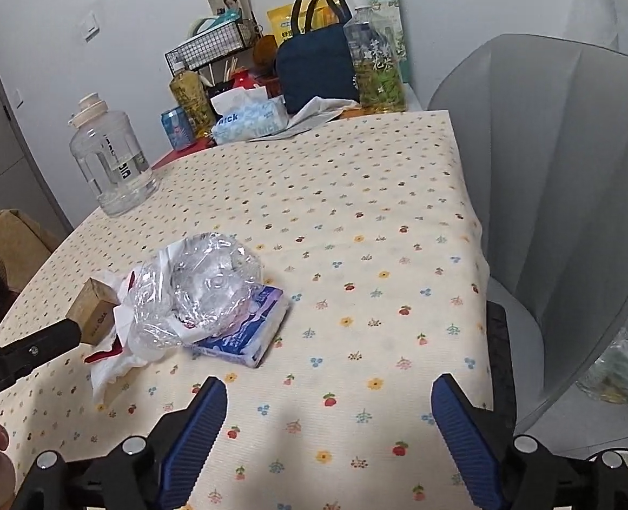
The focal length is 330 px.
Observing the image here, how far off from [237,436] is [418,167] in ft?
1.060

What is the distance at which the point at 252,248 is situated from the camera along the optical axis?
0.303 meters

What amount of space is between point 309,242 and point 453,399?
21.2cm

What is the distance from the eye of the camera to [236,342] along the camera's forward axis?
0.634 ft

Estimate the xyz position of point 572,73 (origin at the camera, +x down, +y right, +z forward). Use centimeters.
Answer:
(-29.3, 38.2, 33.2)

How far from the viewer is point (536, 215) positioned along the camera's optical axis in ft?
1.499

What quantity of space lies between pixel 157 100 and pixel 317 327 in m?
1.206

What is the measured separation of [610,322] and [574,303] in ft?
0.289

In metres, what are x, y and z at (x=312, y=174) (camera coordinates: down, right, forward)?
(-0.100, -0.002, 0.404)

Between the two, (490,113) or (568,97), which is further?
(490,113)

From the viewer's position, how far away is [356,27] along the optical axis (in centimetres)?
47.9

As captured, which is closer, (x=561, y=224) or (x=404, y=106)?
(x=561, y=224)

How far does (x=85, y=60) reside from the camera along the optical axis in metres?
0.952

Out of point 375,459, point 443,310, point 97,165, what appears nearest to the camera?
point 375,459

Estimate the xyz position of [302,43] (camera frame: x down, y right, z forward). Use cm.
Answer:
(-44.3, -2.9, 59.2)

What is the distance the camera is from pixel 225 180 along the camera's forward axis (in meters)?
0.476

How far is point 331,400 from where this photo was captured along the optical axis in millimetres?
165

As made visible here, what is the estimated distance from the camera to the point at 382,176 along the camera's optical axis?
14.01 inches

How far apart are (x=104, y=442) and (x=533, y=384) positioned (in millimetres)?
532

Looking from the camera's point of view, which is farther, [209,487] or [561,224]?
[561,224]

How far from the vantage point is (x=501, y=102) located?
45.7 cm

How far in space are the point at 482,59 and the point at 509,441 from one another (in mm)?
622

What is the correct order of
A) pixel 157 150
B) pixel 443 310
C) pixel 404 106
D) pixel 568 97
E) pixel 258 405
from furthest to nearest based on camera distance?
pixel 157 150 → pixel 404 106 → pixel 568 97 → pixel 443 310 → pixel 258 405
